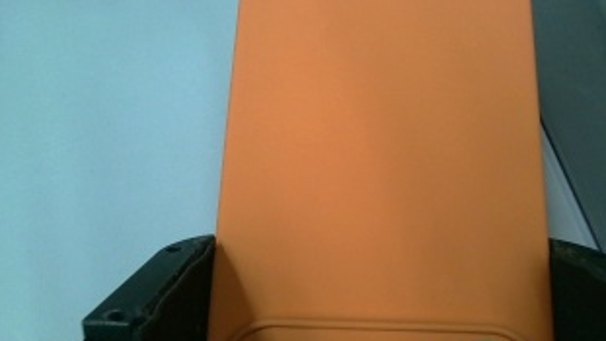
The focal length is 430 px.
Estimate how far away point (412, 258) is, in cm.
9.3
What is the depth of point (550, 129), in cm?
15.3
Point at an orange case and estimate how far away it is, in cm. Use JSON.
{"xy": [382, 258], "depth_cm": 9.3}
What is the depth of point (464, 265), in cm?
9.2
